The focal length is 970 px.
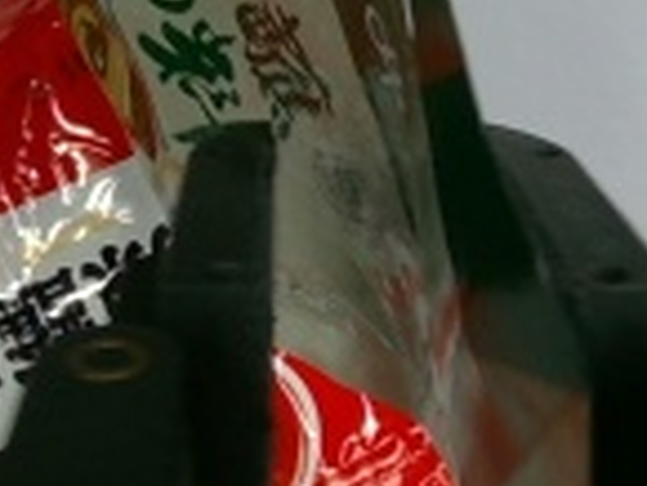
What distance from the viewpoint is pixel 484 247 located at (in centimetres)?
7.9

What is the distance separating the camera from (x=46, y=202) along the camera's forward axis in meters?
0.254

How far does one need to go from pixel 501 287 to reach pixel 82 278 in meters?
0.201

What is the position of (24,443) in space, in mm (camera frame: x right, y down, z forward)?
(-19, 12, 61)

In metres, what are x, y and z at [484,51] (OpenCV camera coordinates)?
(0.050, -0.061, 0.301)

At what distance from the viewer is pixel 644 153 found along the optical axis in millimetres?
315

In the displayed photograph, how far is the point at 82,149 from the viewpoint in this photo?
0.831ft

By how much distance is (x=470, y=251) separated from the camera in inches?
3.12

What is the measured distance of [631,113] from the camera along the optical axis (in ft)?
1.030

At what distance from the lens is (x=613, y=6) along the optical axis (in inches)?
12.31

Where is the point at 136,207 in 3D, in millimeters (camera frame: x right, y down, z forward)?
(-51, -10, 263)

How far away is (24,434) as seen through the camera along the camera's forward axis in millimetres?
62

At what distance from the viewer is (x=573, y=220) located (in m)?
0.085

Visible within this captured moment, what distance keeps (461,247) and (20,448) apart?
0.037 meters

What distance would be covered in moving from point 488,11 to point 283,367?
0.127 meters
